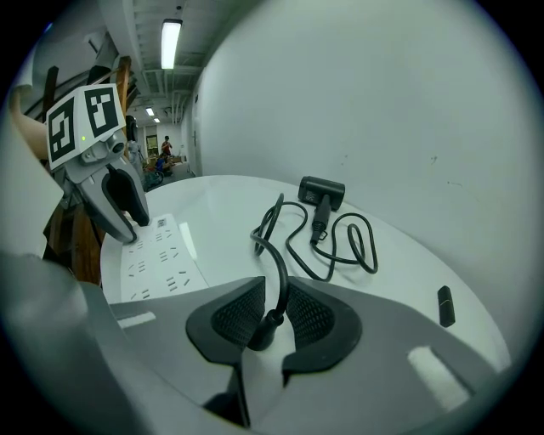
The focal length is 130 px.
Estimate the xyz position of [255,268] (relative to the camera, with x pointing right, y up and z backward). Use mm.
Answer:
(-22, -70, -157)

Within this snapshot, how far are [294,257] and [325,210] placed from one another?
0.418 feet

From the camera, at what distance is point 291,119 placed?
0.453 meters

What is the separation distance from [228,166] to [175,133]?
196.97 inches

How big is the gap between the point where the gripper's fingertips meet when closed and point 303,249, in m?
0.105

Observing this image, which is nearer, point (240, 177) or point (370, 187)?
point (370, 187)

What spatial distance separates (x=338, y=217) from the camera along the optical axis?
0.272 meters

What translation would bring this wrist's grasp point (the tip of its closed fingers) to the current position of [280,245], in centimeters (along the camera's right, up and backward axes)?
(2.0, 0.4, -9.2)

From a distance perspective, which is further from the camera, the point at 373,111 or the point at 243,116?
the point at 243,116

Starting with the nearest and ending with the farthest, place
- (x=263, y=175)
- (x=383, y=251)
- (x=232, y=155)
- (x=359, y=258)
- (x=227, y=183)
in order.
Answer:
(x=359, y=258), (x=383, y=251), (x=227, y=183), (x=263, y=175), (x=232, y=155)

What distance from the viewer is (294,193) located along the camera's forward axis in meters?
0.407

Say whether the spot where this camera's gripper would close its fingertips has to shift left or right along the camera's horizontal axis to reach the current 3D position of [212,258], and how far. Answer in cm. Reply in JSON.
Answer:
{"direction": "left", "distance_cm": 7.5}

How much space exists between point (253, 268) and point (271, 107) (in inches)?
26.94

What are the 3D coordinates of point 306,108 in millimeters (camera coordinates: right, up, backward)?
(125, 391, -386)

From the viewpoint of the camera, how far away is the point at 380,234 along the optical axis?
0.812ft

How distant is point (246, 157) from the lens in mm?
792

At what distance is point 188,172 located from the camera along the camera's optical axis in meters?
3.593

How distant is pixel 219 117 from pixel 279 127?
0.930m

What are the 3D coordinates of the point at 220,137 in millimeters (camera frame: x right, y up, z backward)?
(-507, 751, -1093)

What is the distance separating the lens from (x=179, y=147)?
4053mm

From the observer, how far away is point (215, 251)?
17.0 centimetres

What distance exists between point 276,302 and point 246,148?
84.6cm

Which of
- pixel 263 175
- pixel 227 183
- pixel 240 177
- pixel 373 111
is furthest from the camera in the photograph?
pixel 263 175

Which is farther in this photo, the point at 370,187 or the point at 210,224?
the point at 370,187

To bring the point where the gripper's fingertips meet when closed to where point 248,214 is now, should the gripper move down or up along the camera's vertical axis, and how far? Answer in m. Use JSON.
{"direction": "up", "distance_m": 0.052}

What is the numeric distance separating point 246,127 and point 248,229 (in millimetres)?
774

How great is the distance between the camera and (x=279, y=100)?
1.523 feet
